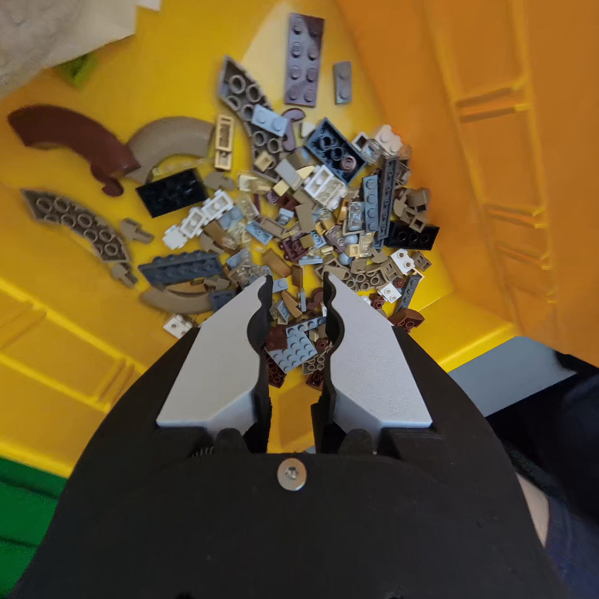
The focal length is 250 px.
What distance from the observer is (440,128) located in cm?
11.1

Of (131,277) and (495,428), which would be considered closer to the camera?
(131,277)

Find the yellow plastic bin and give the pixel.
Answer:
(81,340)

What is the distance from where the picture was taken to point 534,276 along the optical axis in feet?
0.40

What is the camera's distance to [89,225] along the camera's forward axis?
137 millimetres

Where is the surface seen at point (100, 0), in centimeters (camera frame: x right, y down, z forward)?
(-6.9, -10.3, 8.7)

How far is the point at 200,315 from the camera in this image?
18.4 centimetres

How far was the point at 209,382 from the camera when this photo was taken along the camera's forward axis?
0.07 metres

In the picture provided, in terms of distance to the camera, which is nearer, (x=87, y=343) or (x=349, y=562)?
(x=349, y=562)

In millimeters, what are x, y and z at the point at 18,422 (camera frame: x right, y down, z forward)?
(-104, 45, 93)

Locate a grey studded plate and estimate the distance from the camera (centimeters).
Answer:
(296,348), 19.8 centimeters

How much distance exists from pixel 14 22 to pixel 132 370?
13.3 cm

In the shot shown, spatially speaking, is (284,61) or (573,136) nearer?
(573,136)

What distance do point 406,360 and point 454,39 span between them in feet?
0.35

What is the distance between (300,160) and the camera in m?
0.13

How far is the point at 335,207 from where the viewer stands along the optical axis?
0.15 m

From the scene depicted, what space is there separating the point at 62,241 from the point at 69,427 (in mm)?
101

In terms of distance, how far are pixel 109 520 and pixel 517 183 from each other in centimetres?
15.5

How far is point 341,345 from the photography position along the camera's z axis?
0.282 feet
